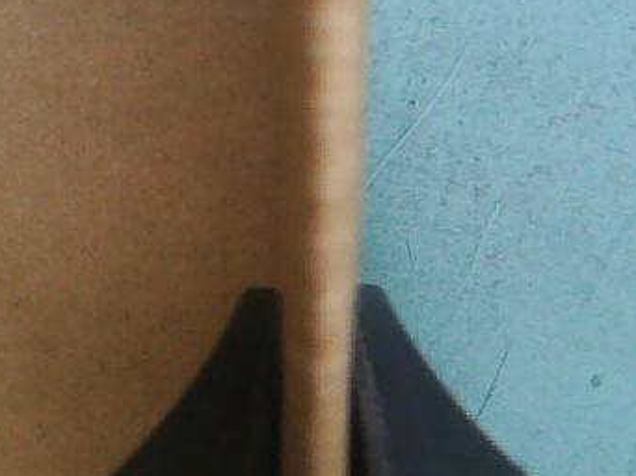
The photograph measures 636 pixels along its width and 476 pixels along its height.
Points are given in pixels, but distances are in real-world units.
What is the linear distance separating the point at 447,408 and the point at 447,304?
24.5cm

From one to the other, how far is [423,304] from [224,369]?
0.241 meters

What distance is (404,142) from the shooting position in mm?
337

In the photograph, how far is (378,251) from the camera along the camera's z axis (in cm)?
33.4

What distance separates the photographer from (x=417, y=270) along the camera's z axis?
1.096 ft

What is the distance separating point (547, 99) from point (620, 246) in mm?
58

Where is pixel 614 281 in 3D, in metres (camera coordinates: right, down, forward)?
(0.105, 0.015, 0.334)

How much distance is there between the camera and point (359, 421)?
0.090m

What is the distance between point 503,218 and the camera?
0.335 meters

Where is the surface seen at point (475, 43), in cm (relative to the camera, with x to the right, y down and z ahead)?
(5.9, -7.2, 33.8)

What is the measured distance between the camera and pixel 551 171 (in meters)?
0.336

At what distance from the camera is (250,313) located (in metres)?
0.110

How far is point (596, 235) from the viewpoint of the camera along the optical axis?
33.5 centimetres

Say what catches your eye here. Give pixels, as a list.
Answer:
- cover (4, 119)

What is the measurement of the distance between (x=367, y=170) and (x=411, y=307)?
0.169 ft
